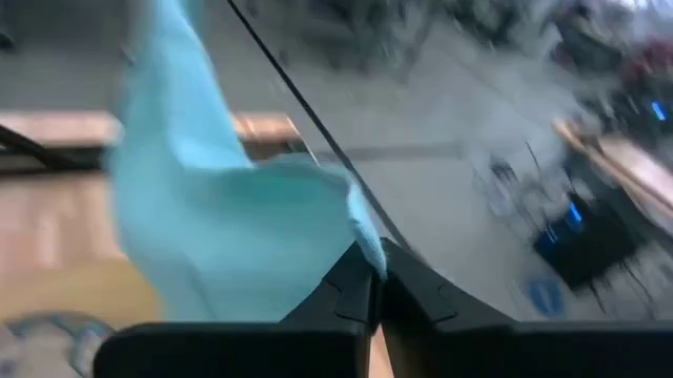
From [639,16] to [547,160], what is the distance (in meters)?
1.83

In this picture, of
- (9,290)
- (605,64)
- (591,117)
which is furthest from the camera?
(605,64)

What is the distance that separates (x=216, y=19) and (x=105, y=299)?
150.85 inches

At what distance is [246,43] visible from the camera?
135.39 inches

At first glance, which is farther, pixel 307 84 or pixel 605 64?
pixel 605 64

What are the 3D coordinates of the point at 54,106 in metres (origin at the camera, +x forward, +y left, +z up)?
(2.051, 1.733, 0.520)

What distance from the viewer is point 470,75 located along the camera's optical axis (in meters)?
5.09

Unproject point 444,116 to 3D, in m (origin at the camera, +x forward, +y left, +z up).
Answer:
(3.778, -1.177, 0.843)

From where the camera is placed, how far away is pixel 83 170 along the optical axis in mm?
645

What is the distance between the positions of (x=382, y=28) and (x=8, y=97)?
3.81 m

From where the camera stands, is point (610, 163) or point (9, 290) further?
point (610, 163)

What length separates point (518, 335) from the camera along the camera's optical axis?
3.5cm

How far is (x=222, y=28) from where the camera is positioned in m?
3.50

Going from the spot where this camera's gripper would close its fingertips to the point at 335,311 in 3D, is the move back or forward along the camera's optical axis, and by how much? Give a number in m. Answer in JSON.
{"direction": "back", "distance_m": 0.049}

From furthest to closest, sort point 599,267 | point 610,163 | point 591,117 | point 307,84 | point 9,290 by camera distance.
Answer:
1. point 307,84
2. point 591,117
3. point 599,267
4. point 610,163
5. point 9,290

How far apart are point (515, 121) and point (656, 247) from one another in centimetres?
277.9

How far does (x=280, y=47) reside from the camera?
3606 mm

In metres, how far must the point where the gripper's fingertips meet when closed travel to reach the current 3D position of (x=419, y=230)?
2.19

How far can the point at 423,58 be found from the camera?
4.95 m

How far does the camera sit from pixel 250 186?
14.2 centimetres

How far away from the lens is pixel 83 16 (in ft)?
9.43

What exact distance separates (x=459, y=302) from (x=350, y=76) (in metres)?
3.84

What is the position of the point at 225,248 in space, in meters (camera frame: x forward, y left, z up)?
(0.146, 0.048, -0.024)

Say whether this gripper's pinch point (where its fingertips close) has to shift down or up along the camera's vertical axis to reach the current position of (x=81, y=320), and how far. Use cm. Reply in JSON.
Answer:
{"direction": "down", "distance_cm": 16.4}

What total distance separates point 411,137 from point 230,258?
3.16 m

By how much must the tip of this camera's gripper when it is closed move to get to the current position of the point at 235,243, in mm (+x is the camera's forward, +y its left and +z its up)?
(36, 55, -3)
